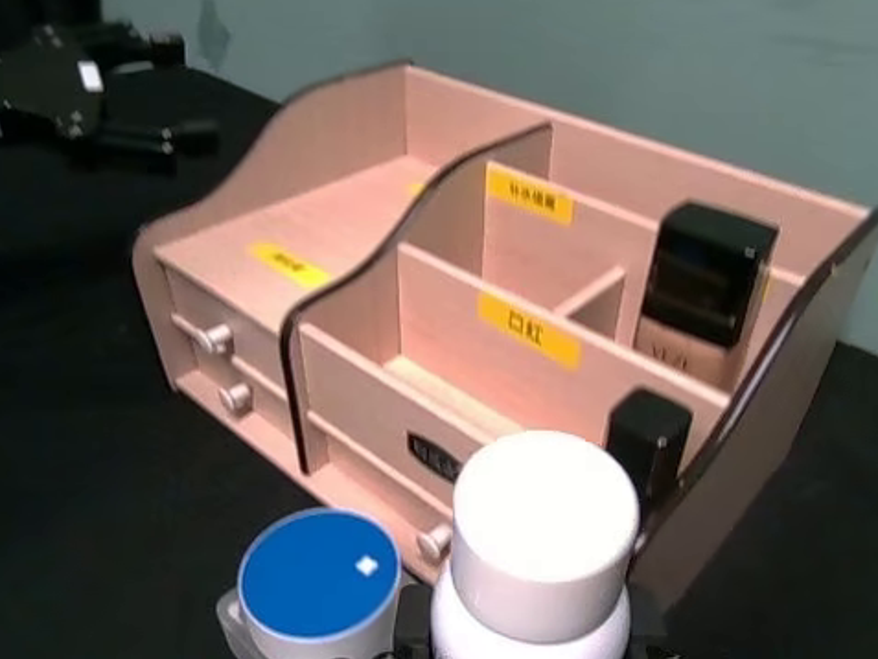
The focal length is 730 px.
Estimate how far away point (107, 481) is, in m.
0.34
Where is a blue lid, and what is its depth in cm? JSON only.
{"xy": [319, 575], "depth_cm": 24.2}
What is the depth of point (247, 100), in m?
0.76
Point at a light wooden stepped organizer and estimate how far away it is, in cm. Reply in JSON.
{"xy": [420, 262], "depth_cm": 30.9}
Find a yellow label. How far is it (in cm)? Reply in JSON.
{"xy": [527, 328], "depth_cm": 28.3}
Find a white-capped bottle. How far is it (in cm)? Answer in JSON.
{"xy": [531, 621], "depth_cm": 12.6}
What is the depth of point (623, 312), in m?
0.32
